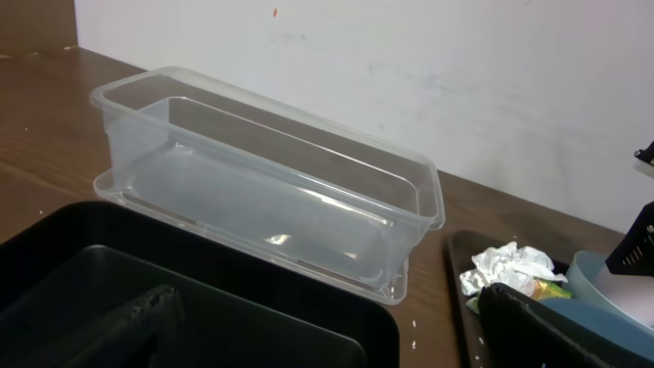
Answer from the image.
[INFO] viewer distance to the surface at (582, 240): 0.55 meters.
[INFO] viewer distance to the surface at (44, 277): 0.24 meters.
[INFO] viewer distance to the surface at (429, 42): 0.52 meters.
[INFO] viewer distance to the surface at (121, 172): 0.34 meters.
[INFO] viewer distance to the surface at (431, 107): 0.57 meters.
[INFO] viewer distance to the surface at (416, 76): 0.55 meters.
